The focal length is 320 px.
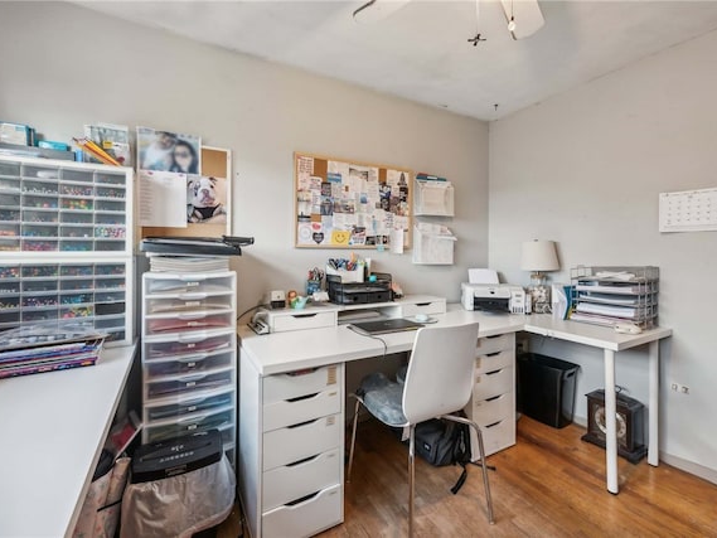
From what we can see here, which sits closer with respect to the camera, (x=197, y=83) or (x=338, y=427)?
(x=338, y=427)

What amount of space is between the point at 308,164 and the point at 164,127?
83cm

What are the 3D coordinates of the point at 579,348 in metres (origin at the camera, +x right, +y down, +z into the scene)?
(1.64, 0.59, 2.43)

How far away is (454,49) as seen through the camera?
1931mm

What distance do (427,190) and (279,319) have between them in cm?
159

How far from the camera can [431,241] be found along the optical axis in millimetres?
2682

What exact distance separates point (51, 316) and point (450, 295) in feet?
8.45

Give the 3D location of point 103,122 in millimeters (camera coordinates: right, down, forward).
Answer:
(-1307, -750, 1660)

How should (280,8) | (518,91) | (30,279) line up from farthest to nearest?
(518,91) > (280,8) > (30,279)

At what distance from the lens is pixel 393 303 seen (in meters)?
2.16

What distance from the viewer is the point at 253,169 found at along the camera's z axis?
2018 mm

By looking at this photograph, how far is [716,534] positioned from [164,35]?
12.0 feet

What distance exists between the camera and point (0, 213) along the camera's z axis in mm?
1310

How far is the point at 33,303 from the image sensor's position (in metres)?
1.38

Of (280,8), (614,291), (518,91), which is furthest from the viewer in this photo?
(518,91)

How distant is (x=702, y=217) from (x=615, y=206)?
438 mm

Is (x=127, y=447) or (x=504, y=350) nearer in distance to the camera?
(x=127, y=447)

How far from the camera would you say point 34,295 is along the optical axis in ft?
4.51

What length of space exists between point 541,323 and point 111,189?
2.52 meters

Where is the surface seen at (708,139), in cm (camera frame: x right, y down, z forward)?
(193, -71, 180)

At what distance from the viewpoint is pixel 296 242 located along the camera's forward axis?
2.16 meters

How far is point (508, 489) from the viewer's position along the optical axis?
1.73 metres

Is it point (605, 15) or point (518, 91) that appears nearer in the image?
point (605, 15)
